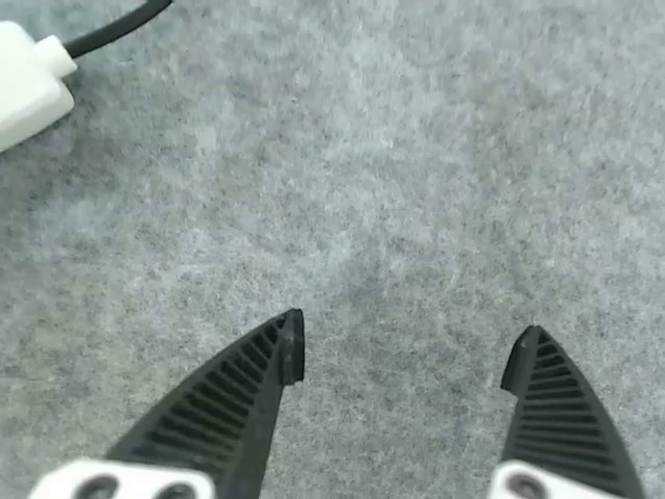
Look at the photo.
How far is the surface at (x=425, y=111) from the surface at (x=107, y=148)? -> Estimated: 120 mm.
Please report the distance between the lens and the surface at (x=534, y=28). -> I'd estimate 201 mm.
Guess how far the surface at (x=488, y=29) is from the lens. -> Maybe 197 mm.
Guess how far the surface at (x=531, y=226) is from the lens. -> Looks like 195 mm.
